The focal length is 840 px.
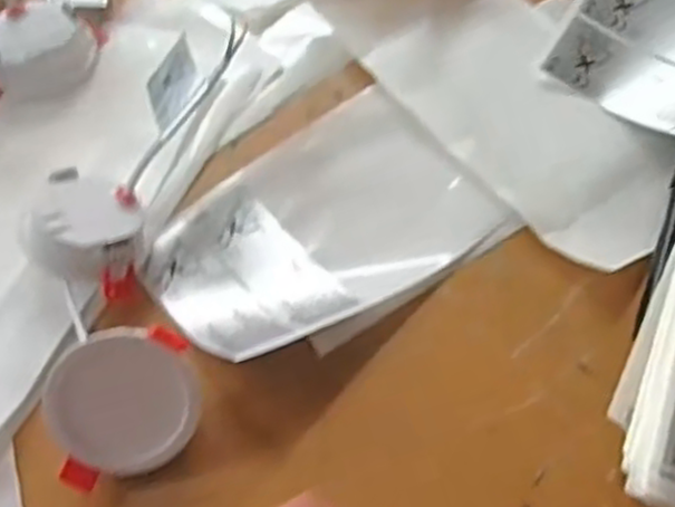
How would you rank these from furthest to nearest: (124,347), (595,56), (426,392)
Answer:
(595,56)
(426,392)
(124,347)

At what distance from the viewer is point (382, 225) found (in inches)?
19.38

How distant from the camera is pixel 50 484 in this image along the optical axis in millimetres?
411

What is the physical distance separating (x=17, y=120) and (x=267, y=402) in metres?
0.257

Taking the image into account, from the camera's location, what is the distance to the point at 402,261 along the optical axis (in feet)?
1.568

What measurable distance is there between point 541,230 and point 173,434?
235 mm

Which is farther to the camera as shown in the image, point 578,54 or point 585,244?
point 578,54

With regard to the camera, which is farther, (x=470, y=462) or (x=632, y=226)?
(x=632, y=226)

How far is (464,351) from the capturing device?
0.451m

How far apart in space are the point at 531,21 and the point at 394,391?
28.1cm

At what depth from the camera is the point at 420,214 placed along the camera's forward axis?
495mm

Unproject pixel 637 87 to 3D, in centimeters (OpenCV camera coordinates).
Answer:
(18.4, -10.2, 51.5)

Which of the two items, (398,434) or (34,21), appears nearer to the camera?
(398,434)

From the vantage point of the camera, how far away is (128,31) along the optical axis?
1.866ft

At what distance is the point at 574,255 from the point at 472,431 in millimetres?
120

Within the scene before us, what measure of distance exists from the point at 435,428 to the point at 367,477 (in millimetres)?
44

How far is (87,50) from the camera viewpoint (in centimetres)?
55.2

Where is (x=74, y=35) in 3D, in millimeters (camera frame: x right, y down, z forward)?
(-172, -143, 541)

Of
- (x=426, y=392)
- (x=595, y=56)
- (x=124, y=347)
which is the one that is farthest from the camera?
(x=595, y=56)

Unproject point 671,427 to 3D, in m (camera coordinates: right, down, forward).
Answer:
(0.152, 0.079, 0.386)

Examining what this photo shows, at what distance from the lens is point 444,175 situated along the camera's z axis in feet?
1.666

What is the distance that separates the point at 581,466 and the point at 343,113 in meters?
0.256

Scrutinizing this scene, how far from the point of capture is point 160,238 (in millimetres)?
493
